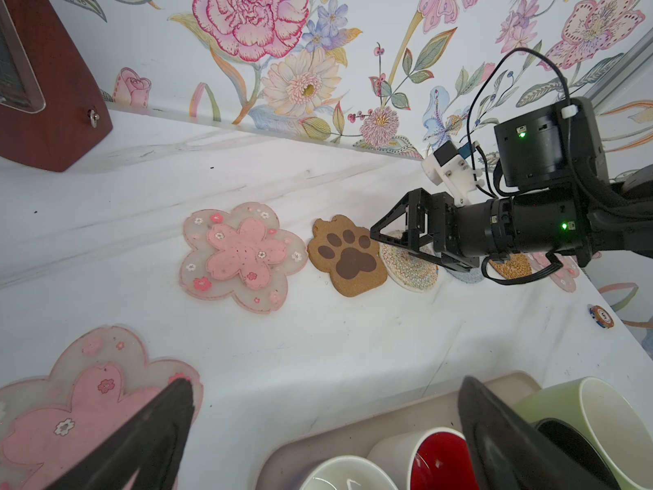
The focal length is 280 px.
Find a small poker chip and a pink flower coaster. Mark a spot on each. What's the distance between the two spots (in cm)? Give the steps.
Small poker chip: pixel (600, 315), depth ≈ 51.4 cm
Pink flower coaster: pixel (244, 257), depth ≈ 33.7 cm
Difference across the image ≈ 62.5 cm
Depth difference = 51.4 - 33.7 = 17.7 cm
Total distance = sqrt(difference across the image^2 + depth difference^2) = sqrt(62.5^2 + 17.7^2) = 65.0 cm
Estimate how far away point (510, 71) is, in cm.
57.1
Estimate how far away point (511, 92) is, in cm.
61.0
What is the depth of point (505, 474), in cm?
7.7
